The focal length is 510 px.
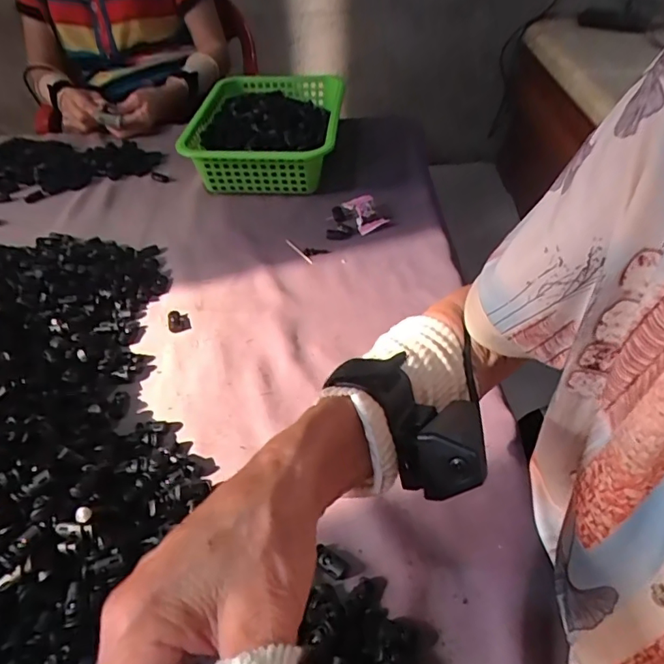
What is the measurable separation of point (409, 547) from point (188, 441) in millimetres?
209

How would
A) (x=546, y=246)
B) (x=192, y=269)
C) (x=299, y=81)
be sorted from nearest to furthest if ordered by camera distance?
(x=546, y=246)
(x=192, y=269)
(x=299, y=81)

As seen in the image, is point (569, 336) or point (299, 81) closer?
point (569, 336)

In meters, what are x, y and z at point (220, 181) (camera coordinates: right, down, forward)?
(-0.163, -0.220, 0.747)

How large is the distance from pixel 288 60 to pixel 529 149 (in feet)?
3.146

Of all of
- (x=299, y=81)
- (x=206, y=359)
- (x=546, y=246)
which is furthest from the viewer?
(x=299, y=81)

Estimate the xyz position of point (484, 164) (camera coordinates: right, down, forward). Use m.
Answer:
(0.529, -0.581, 1.767)

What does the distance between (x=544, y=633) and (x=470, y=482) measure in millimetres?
171

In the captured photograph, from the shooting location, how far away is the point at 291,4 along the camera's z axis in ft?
5.188

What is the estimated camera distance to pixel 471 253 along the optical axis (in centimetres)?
171.4

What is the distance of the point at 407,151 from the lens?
0.967 m

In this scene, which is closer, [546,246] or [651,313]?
[651,313]

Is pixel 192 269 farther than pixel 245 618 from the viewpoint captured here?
Yes

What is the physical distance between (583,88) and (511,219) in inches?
24.28

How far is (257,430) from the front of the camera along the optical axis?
46.4cm

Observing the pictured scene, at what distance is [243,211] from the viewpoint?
2.453ft

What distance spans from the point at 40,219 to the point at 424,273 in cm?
55.8

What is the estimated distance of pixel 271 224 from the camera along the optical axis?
0.713 m

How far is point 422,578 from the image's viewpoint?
0.361 metres

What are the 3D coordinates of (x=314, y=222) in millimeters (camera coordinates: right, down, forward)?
(-24, -152, 706)

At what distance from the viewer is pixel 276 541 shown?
17.7 cm

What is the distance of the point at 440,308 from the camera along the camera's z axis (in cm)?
35.3

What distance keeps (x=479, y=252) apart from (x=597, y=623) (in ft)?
5.037
